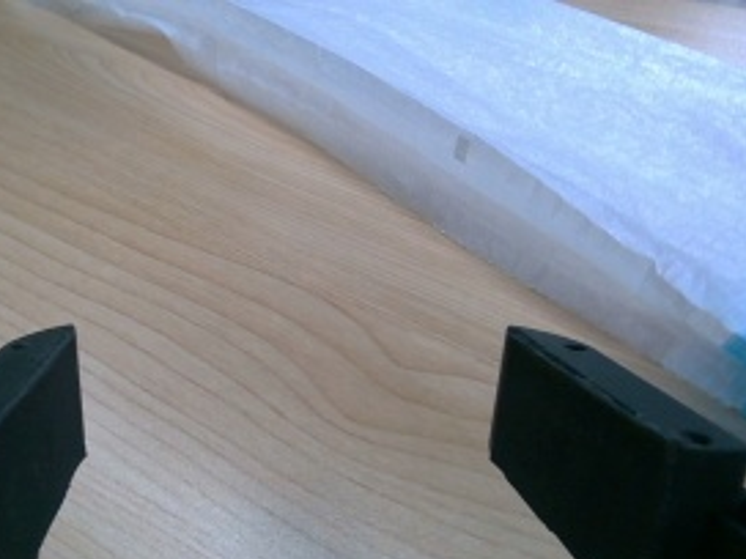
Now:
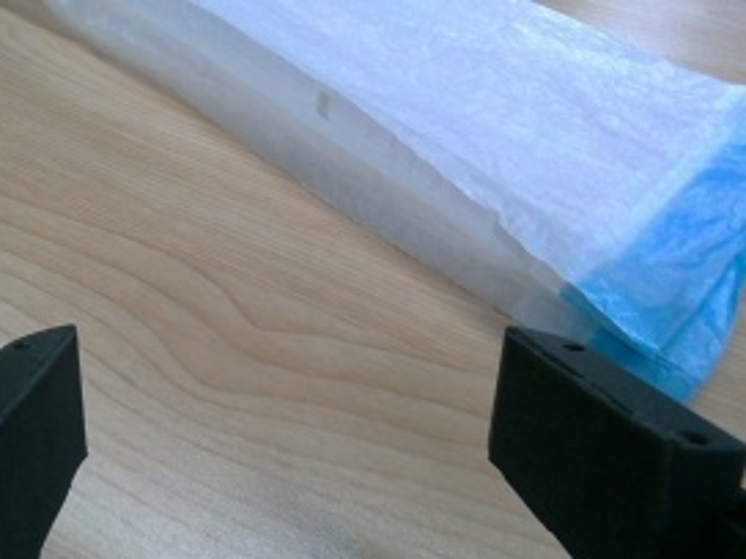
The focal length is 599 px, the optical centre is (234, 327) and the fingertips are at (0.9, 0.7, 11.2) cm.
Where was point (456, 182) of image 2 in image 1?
[606, 228]
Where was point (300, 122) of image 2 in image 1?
[434, 165]
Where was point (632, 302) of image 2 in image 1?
out of view
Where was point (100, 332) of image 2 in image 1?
[247, 365]
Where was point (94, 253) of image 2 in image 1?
[237, 288]
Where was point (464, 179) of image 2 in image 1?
[613, 225]
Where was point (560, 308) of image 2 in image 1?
[721, 359]
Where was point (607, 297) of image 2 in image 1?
out of view
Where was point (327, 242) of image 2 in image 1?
[462, 283]
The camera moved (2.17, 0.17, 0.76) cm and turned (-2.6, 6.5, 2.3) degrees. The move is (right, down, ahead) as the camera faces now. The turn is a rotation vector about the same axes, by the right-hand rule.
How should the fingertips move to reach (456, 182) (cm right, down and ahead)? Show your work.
In image 1: (606, 228)
Lens distortion: small
Corrected for the turn = (606, 228) rotated by (2.6, -6.5, -2.3) degrees = (516, 194)
Disparity in x = 516 − 456 = 60 px
Pixels from centre = 516 − 234 = 282 px
Depth = (focal length × move right − pixels from centre × move ahead) / disparity = (599 × 2.17 − 282 × 0.76) / 60 = (1299.83 − 214.32) / 60 = 1085.51 / 60 = 18.1 cm
Right of the camera = (x − centre x) × depth / focal length = (456 − 234) × 18.1 / 599 = 6.7 cm
Down from the camera = (y − centre y) × depth / focal length = (182 − 327) × 18.1 / 599 = -4.4 cm
From the fingertips = (right, down, depth) − fingertips = (6.7, -4.4, 18.1) − (0.9, 0.7, 11.2) = (5.8, -5.1, 6.9) cm
Is that point where the fingertips would close? no
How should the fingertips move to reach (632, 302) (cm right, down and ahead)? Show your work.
In image 1: out of view, so can't triangulate
Depth ≈ 16.5 cm
Right of the camera = (x − centre x) × depth / focal length = (632 − 234) × 16.5 / 599 = 11.0 cm
Down from the camera = (y − centre y) × depth / focal length = (302 − 327) × 16.5 / 599 = -0.7 cm
From the fingertips = (right, down, depth) − fingertips = (11.0, -0.7, 16.5) − (0.9, 0.7, 11.2) = (10.1, -1.4, 5.3) cm
Is that point where the fingertips would close? no
